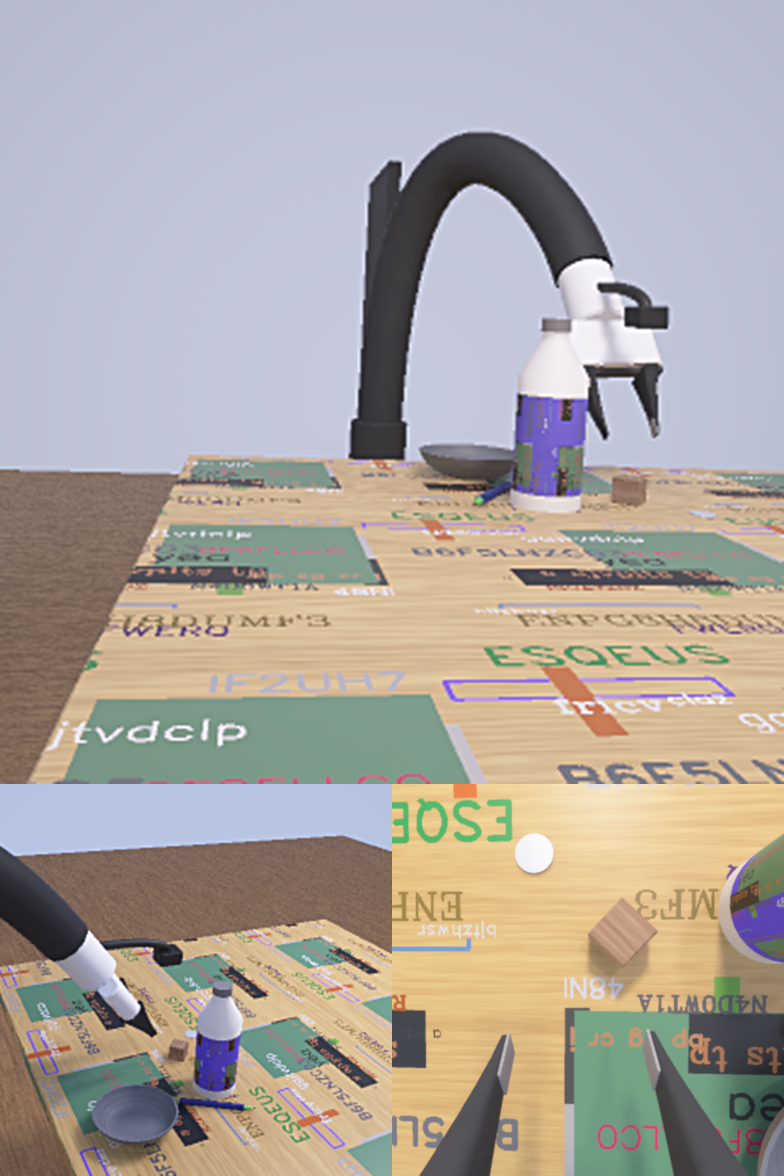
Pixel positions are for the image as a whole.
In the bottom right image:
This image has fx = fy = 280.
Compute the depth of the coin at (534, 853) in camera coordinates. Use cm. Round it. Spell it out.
eighteen centimetres
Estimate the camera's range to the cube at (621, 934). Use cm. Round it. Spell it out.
fifteen centimetres
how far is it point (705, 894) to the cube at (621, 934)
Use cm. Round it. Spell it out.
seven centimetres
